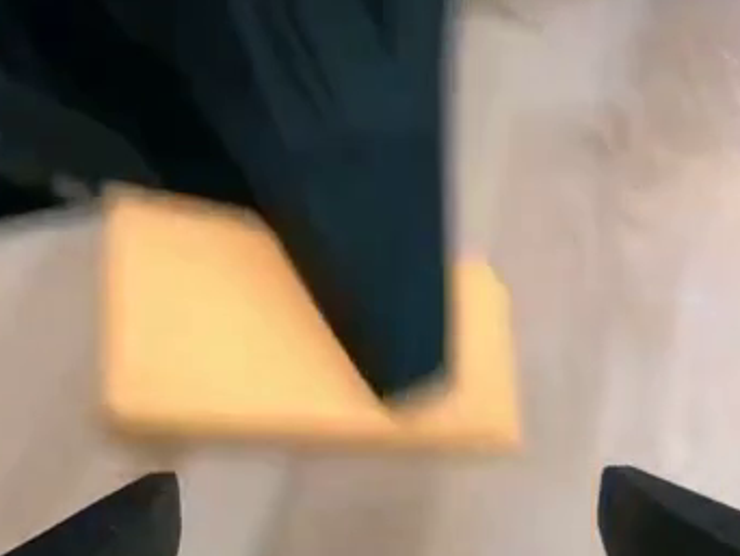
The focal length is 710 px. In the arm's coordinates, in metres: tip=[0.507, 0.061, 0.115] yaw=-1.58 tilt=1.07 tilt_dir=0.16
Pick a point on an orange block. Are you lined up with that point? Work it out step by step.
Orange block: pixel (223, 358)
Where the gripper would land if lowered straight down: (384, 500)
Gap right in the picture ≈ -0.013 m
Gap up in the picture ≈ 0.003 m
Picture right, in the arm's axes = (cos(yaw), sin(yaw)) = (cos(-1.58), sin(-1.58)) = (-0.009, -1.000)
Picture up, in the arm's axes = (-sin(yaw), cos(yaw)) = (1.000, -0.009)
Move = gap right * picture right + gap up * picture up = -0.013 * (-0.009, -1.000) + 0.003 * (1.000, -0.009) = (0.003, 0.013) m
Target = tip + move = (0.507, 0.061) + (0.003, 0.013) = (0.510, 0.074) m
Distance to move = sqrt(0.003^2 + 0.013^2) = 0.013 m
Lined up (within 0.02 m)? 0.013 < 0.02, so yes
